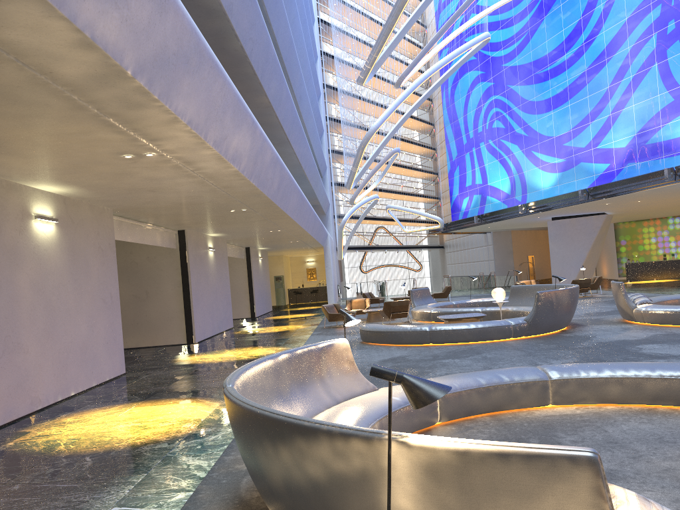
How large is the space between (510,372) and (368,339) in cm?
732

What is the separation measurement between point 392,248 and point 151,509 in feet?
161

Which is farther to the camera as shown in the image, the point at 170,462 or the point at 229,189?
the point at 229,189

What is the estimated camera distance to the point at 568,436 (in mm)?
5455

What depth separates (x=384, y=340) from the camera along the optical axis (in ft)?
43.7

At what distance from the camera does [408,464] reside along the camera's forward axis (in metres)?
2.36

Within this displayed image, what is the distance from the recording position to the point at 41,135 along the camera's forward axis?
6.41 metres

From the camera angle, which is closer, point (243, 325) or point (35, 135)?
point (35, 135)

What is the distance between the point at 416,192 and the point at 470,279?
33.8 feet

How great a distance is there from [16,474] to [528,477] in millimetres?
5392

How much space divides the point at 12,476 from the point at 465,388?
4.58 metres

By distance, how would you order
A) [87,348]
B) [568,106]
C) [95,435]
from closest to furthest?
[95,435] → [87,348] → [568,106]

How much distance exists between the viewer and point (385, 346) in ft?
43.5

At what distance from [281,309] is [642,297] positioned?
23883 millimetres

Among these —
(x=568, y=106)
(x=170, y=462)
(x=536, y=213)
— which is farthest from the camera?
(x=536, y=213)

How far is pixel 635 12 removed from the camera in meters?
25.2

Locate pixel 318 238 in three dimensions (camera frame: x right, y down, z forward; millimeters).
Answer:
(-1044, -1792, 28472)

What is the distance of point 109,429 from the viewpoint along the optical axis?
23.9 ft

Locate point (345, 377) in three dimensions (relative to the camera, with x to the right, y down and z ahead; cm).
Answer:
(6, 107, 615)

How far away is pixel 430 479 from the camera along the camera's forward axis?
2.30 metres

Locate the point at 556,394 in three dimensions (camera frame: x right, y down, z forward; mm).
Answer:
(2374, 1310, 6445)

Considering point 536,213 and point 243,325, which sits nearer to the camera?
point 243,325

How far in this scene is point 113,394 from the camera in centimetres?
981
